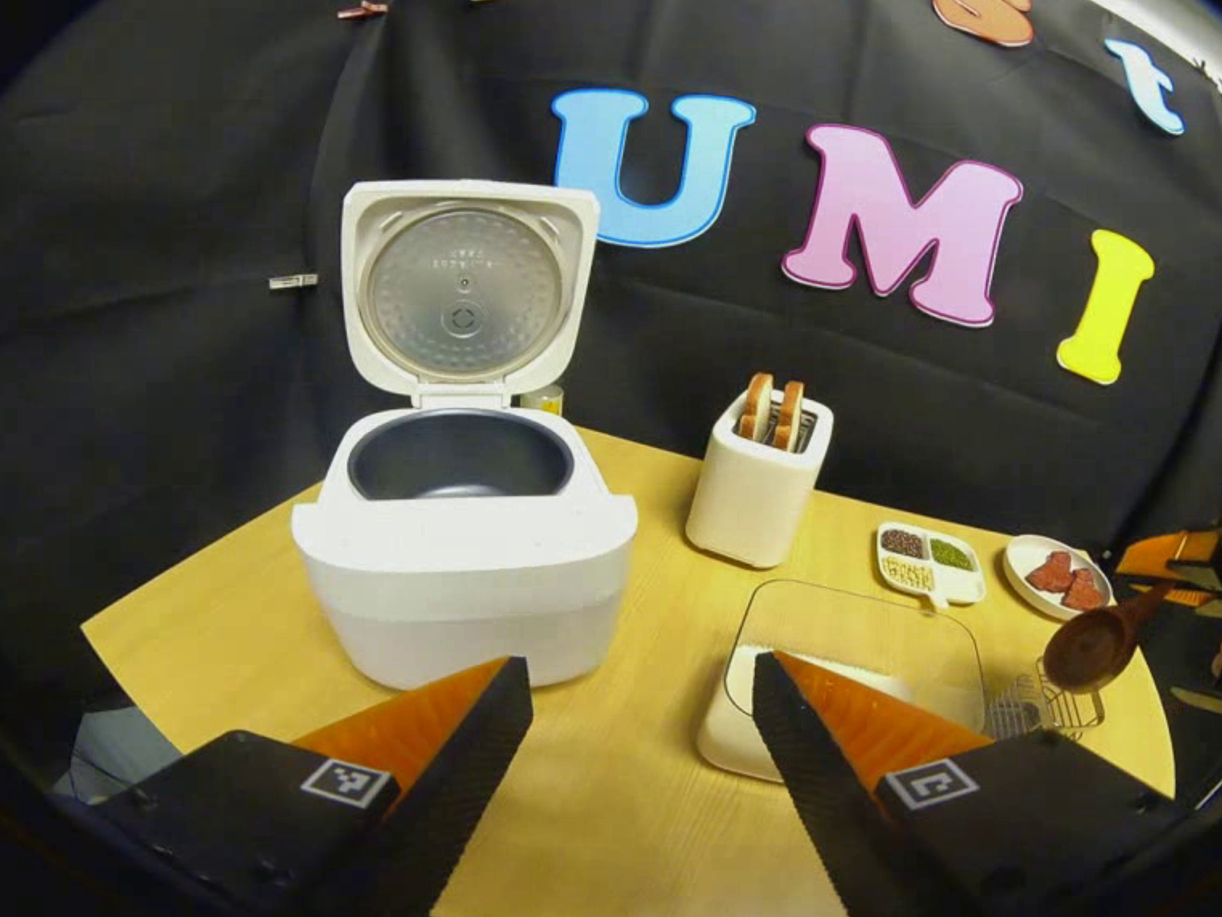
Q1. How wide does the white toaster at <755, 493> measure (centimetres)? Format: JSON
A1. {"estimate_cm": 11}

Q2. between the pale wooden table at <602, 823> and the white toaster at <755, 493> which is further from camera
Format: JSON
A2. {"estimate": "white toaster"}

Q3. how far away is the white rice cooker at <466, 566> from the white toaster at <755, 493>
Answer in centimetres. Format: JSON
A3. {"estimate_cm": 33}

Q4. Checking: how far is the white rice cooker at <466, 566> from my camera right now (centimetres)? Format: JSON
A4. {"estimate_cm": 26}

